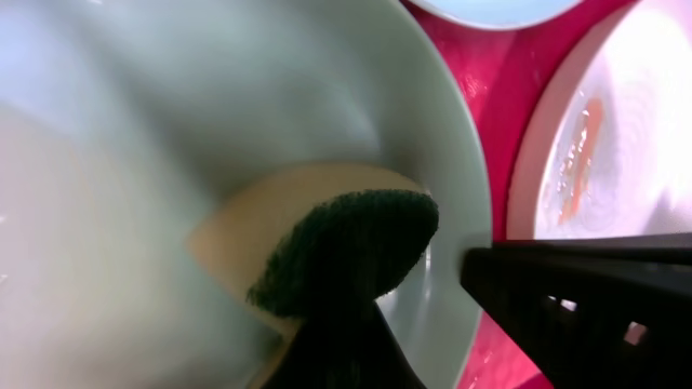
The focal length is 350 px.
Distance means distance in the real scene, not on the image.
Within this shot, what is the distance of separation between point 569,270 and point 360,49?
0.259 feet

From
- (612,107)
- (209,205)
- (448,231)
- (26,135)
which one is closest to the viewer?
(26,135)

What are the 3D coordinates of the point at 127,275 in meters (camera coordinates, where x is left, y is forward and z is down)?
(0.049, 0.077, 0.018)

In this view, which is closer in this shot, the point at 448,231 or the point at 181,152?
the point at 181,152

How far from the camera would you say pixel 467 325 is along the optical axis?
5.16 inches

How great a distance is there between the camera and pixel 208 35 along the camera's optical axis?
0.073m

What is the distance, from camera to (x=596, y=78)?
160 mm

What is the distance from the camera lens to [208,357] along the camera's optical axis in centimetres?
9.4

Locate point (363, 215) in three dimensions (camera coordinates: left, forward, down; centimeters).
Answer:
(-0.4, 7.6, 0.4)

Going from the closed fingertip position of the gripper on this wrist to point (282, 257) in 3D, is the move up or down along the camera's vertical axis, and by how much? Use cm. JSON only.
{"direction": "up", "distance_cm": 2.1}

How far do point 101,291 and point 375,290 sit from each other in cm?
6.0

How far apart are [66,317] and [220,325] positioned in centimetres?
3.4

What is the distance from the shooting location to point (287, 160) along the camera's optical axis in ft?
0.299

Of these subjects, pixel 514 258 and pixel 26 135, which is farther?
pixel 514 258

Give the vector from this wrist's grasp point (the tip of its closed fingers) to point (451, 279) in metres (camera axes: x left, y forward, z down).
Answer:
(-0.039, 0.031, -0.003)

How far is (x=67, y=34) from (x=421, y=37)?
0.273 feet

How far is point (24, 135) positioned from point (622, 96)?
231 millimetres

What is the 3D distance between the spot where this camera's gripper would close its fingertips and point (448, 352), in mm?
61

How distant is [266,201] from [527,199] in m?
0.112

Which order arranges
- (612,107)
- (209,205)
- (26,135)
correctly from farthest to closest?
1. (612,107)
2. (209,205)
3. (26,135)

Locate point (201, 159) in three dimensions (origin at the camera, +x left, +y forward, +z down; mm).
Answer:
(34, 81, -8)

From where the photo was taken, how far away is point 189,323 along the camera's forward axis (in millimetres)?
89

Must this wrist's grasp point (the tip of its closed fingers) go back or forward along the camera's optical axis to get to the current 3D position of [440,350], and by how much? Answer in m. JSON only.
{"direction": "forward", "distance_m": 0.039}

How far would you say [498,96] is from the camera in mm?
136

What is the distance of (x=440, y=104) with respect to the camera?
0.355ft

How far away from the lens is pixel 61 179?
6.7cm

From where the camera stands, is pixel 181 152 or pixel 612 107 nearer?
pixel 181 152
